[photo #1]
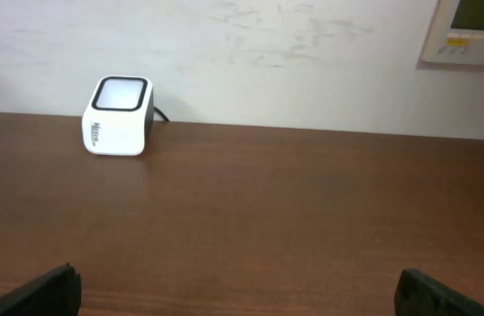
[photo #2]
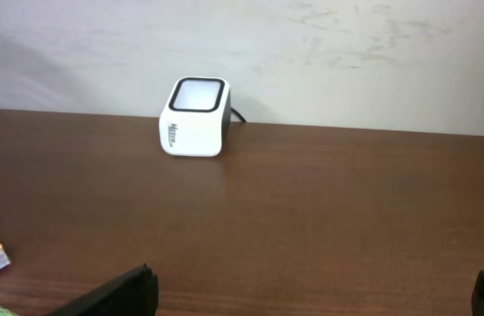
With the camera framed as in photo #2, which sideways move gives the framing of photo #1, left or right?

right

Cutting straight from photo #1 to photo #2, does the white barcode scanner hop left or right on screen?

right

